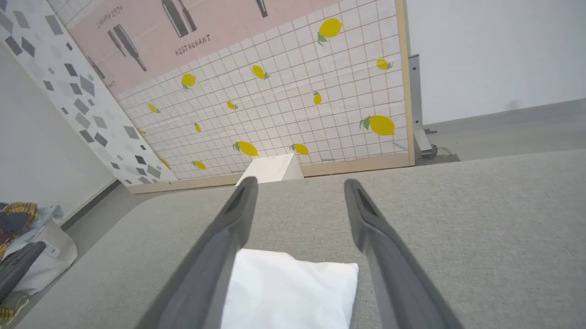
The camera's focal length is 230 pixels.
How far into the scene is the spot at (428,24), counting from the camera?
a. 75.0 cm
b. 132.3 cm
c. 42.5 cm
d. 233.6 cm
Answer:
a
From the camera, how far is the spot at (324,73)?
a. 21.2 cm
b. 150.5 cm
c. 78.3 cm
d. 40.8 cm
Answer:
c
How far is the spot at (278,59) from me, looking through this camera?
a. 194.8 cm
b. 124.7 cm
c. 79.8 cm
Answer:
c
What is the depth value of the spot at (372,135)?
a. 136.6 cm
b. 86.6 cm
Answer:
b
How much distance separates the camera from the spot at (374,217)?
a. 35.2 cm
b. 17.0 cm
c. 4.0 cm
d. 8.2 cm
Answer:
d
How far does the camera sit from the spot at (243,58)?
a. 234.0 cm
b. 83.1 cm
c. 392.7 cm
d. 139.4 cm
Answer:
b
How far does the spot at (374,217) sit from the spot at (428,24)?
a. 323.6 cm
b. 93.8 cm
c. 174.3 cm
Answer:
b
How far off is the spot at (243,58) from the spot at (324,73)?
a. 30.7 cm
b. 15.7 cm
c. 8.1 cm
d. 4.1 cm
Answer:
a
